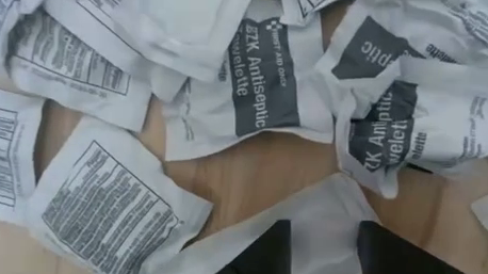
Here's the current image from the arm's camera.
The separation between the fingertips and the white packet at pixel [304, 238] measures 0.017 m.
